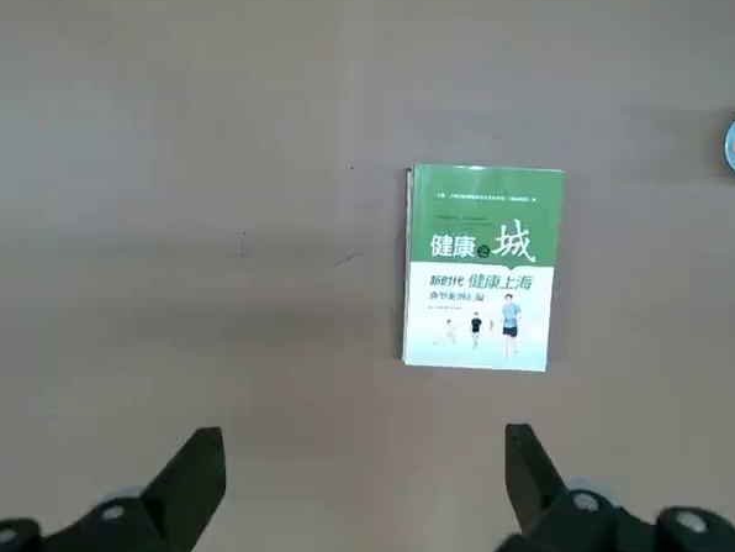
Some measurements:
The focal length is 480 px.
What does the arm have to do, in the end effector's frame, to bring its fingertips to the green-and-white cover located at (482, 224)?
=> 10.9cm right, then 5.0cm up, then 41.0cm forward
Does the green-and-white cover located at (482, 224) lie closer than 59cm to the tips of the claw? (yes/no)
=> yes
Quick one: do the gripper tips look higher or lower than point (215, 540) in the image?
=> higher
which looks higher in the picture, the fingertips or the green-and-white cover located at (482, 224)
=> the green-and-white cover located at (482, 224)
